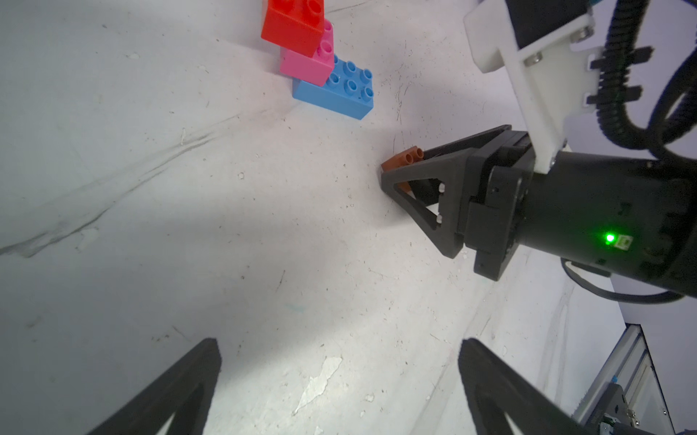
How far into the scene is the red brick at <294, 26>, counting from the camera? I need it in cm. Looks like 13.3 centimetres.
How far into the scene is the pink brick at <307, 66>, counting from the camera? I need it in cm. Looks like 15.9 centimetres.
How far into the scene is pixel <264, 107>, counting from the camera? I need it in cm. Looks like 17.4 centimetres.
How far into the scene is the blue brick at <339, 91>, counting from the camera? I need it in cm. Looks like 18.7 centimetres.
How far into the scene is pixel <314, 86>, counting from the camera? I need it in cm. Looks like 17.6 centimetres.
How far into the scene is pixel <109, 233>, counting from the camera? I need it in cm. Looks like 11.9 centimetres.
